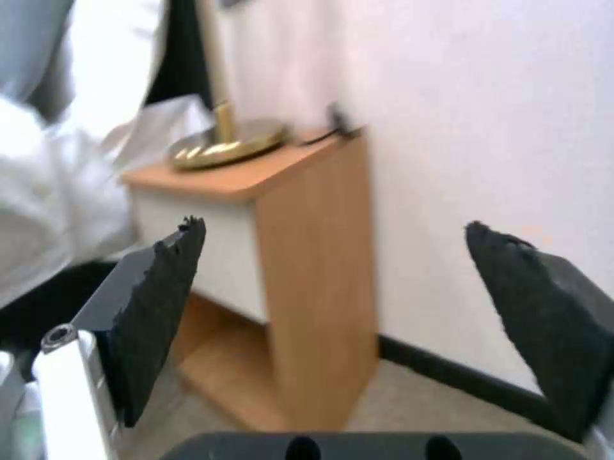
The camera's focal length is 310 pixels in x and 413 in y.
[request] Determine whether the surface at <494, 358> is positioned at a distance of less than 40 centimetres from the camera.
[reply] no
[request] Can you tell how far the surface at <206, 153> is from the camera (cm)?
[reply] 52.3
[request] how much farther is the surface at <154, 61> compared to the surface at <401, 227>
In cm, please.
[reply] 11.8
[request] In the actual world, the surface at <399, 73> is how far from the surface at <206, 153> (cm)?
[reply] 35.8
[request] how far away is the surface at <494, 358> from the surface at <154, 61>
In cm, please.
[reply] 92.4
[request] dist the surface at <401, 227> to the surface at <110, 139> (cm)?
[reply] 64.7
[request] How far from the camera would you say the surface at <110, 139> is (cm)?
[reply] 68.0
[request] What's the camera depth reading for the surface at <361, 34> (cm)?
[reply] 58.4
